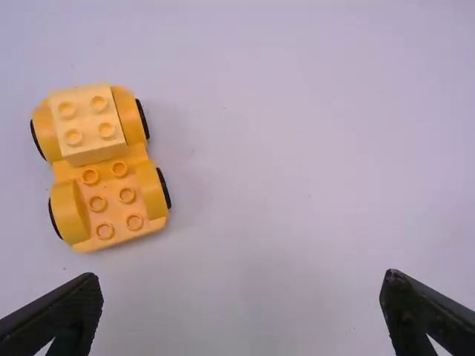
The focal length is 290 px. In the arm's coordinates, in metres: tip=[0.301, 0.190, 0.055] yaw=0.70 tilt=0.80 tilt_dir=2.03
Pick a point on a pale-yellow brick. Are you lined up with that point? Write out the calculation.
Pale-yellow brick: at (87, 122)
Spot straight below the gripper: (205, 283)
Error right in the image ≈ -0.069 m
Error up in the image ≈ 0.081 m
Image right, in the arm's axes = (cos(yaw), sin(yaw)) = (cos(0.70), sin(0.70)) = (0.765, 0.644)
Image up, in the arm's axes = (-sin(yaw), cos(yaw)) = (-0.644, 0.765)
Move = error right · image right + error up · image up = -0.069 · (0.765, 0.644) + 0.081 · (-0.644, 0.765) = (-0.105, 0.018) m
New position = tip + move = (0.301, 0.190) + (-0.105, 0.018) = (0.196, 0.208) m
Length of the move = √((-0.105)² + 0.018²) = 0.107 m
Lined up (within 0.02 m)? 0.107 ≥ 0.02, so no
